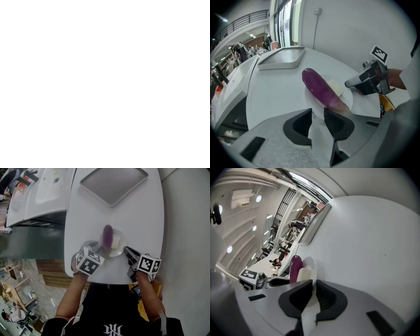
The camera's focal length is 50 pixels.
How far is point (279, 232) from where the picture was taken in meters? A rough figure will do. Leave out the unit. 4.5
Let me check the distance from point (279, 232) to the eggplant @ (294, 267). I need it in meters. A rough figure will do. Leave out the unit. 5.9
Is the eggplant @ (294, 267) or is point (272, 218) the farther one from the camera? point (272, 218)
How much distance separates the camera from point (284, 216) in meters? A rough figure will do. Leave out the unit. 3.8
